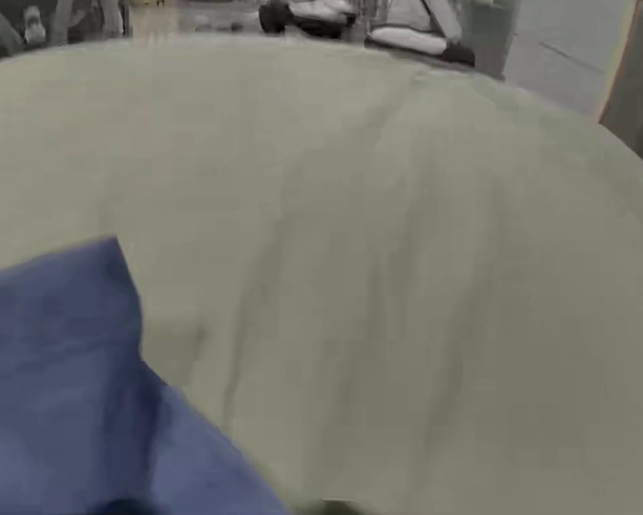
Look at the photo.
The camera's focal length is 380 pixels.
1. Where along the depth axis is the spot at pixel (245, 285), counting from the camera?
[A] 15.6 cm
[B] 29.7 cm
A
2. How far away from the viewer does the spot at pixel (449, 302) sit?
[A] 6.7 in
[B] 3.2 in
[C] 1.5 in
A
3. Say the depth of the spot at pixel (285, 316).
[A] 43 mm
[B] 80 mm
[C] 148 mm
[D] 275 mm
C
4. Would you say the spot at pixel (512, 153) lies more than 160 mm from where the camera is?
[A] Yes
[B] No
A
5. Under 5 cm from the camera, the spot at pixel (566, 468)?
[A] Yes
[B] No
B
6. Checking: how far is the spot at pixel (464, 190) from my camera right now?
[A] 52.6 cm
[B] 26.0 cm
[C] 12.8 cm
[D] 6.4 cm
B
